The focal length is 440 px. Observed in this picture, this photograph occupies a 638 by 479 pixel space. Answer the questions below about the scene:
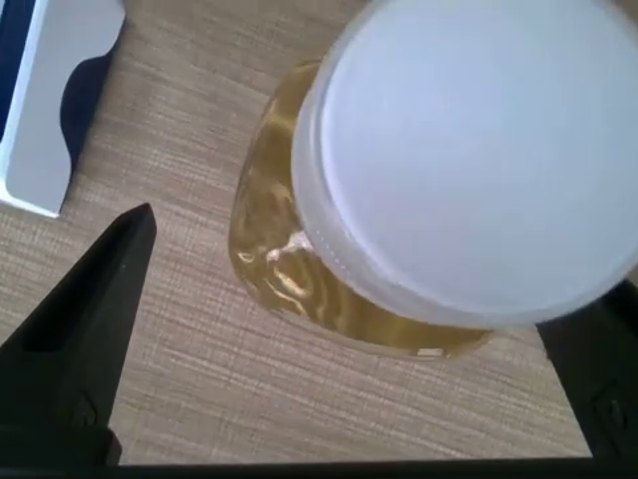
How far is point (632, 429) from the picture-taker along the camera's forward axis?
0.261 ft

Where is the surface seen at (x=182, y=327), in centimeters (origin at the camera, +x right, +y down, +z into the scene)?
(-6.7, 4.3, 20.8)

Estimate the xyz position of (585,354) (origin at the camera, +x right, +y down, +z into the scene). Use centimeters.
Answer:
(5.4, 2.4, 9.3)

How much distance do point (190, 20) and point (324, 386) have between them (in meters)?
0.194

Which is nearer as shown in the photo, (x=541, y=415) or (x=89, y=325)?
(x=89, y=325)

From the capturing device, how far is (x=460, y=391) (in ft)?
0.730

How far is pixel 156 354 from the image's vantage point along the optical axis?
20.6 centimetres

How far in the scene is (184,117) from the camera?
0.211 meters

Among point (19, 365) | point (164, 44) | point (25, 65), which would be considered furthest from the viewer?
point (164, 44)

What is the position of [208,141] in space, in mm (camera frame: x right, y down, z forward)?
(-55, -49, 212)

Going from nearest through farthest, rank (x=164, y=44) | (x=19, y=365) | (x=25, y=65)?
(x=19, y=365) < (x=25, y=65) < (x=164, y=44)

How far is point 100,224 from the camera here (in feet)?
0.671

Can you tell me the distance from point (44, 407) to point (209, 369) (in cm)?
15.1

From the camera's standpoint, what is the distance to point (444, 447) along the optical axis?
0.221 m

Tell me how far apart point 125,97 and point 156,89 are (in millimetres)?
16

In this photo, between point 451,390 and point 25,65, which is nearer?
point 25,65

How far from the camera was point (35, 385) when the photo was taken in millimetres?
66

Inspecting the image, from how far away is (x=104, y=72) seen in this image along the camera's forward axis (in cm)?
19.7

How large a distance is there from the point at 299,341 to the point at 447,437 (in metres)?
0.088

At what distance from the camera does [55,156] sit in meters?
0.178

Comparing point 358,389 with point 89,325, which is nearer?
point 89,325
